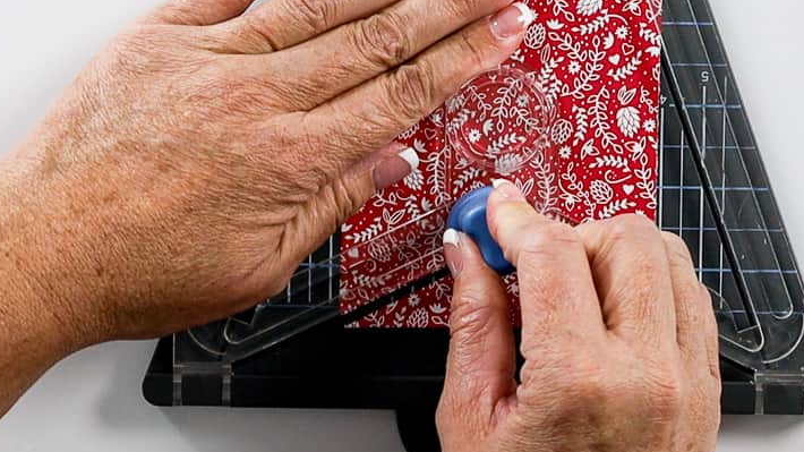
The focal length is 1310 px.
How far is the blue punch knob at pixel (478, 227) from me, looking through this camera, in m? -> around 0.409 m
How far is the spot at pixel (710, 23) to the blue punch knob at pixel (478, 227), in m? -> around 0.106 m
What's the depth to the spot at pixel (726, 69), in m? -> around 0.442 m
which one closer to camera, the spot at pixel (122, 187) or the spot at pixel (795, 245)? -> the spot at pixel (122, 187)
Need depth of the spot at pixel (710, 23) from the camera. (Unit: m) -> around 0.441 m
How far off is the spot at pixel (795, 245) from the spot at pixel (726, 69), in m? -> around 0.067 m
